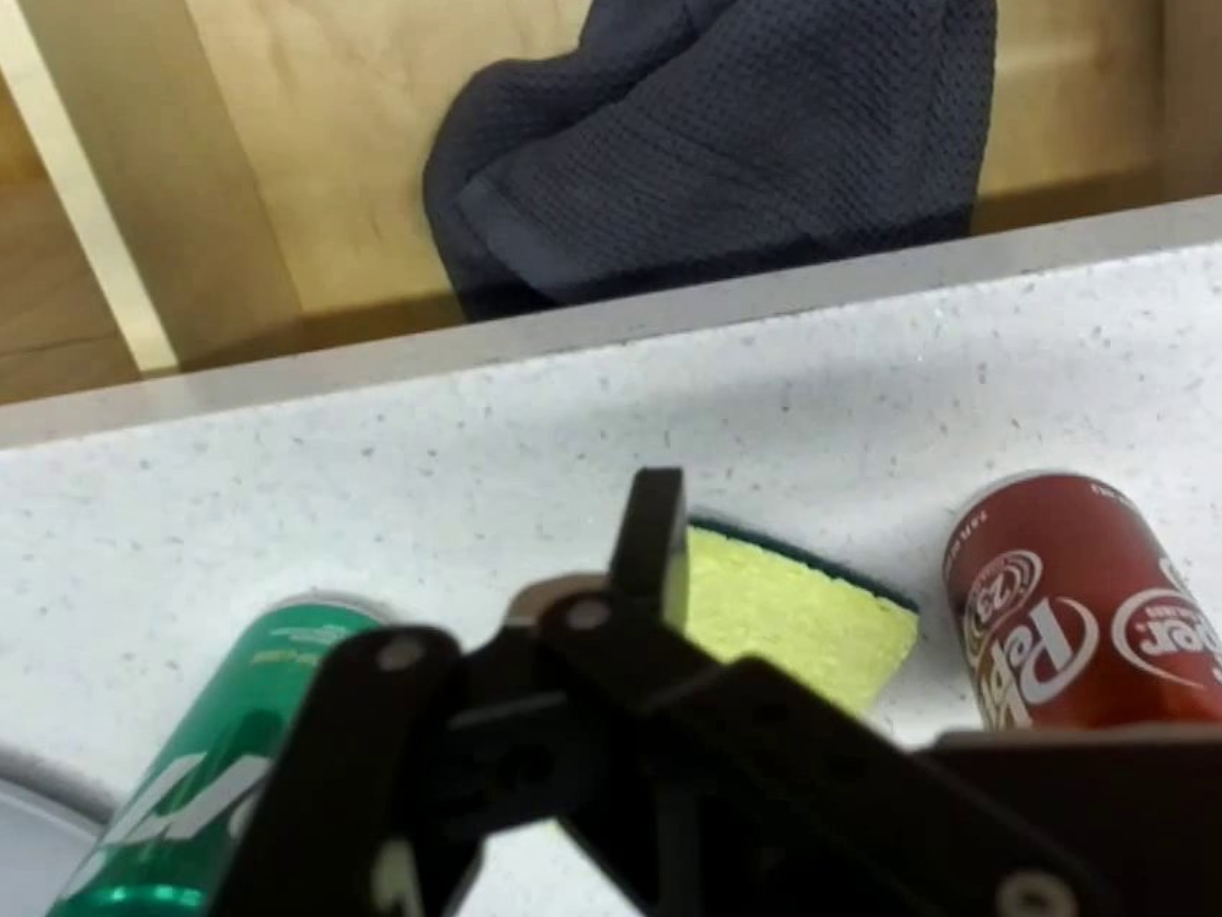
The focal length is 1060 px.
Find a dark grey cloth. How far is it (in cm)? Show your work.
Pixel: (746, 136)
Edge pixels: (435, 136), (993, 39)
Size in the image = √((993 - 435)² + (136 - 39)²) = 566 px
True size ≈ 19.8 cm
Depth = focal length × true size / size in the image = 1060 × 19.8 / 566 = 37.1 cm
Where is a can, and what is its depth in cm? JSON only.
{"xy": [1093, 654], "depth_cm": 23.4}
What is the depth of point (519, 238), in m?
0.376
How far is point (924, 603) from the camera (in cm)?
30.6
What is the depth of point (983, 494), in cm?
29.1
